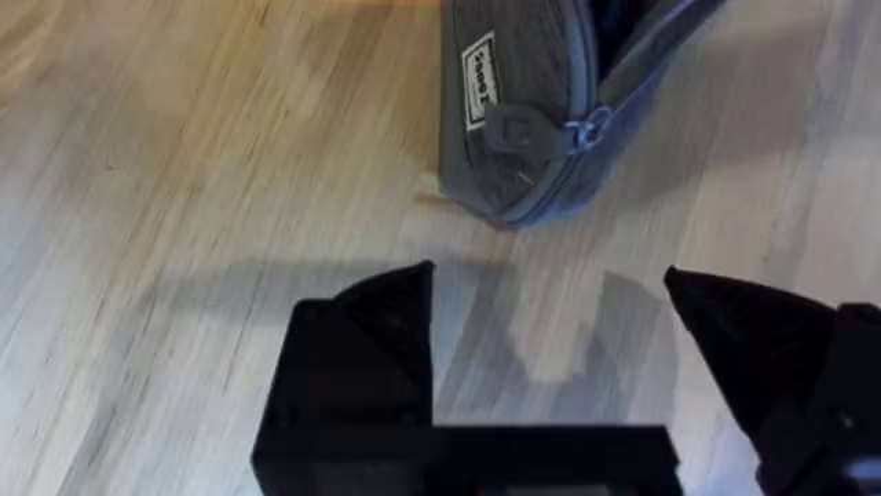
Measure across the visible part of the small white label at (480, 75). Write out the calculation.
Actual size ~ 3.6 cm
Edge pixels: (478, 40), (483, 122)
Size in pixels = sqrt((483 - 478)**2 + (122 - 40)**2) = 82 px
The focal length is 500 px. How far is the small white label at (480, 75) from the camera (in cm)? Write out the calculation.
Depth = focal length * actual size / size in pixels = 500 * 3.6 / 82 = 22.0 cm
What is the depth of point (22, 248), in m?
0.222
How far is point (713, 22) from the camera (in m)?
0.279
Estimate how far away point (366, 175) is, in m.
0.244
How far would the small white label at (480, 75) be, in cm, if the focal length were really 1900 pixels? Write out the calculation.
Depth = focal length * actual size / size in pixels = 1900 * 3.6 / 82 = 83.4 cm
